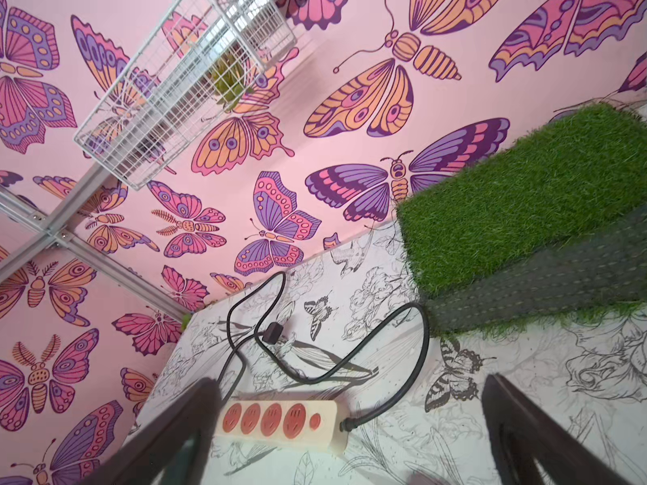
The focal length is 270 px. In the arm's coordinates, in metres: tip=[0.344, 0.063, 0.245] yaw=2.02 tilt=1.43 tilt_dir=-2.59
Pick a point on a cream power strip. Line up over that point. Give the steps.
Cream power strip: pixel (279, 423)
Spot straight below the gripper: below the picture
Error right in the picture ≈ -0.251 m
Error up in the picture ≈ 0.110 m
Picture right, in the arm's axes = (cos(yaw), sin(yaw)) = (cos(2.02), sin(2.02)) = (-0.434, 0.901)
Picture up, in the arm's axes = (-sin(yaw), cos(yaw)) = (-0.901, -0.434)
Move = error right × picture right + error up × picture up = -0.251 × (-0.434, 0.901) + 0.110 × (-0.901, -0.434) = (0.010, -0.274) m
New position = tip + move = (0.344, 0.063) + (0.010, -0.274) = (0.354, -0.211) m
Length of the move = √(0.010² + (-0.274)²) = 0.274 m
Lined up before the move (within 0.02 m)? 0.274 ≥ 0.02, so no
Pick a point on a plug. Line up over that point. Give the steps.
Plug: pixel (273, 330)
Spot straight below the gripper: below the picture
Error right in the picture ≈ -0.293 m
Error up in the picture ≈ 0.253 m
Picture right, in the arm's axes = (cos(yaw), sin(yaw)) = (cos(2.02), sin(2.02)) = (-0.434, 0.901)
Picture up, in the arm's axes = (-sin(yaw), cos(yaw)) = (-0.901, -0.434)
Move = error right × picture right + error up × picture up = -0.293 × (-0.434, 0.901) + 0.253 × (-0.901, -0.434) = (-0.101, -0.374) m
New position = tip + move = (0.344, 0.063) + (-0.101, -0.374) = (0.243, -0.311) m
Length of the move = √((-0.101)² + (-0.374)²) = 0.387 m
Lined up before the move (within 0.02 m)? 0.387 ≥ 0.02, so no
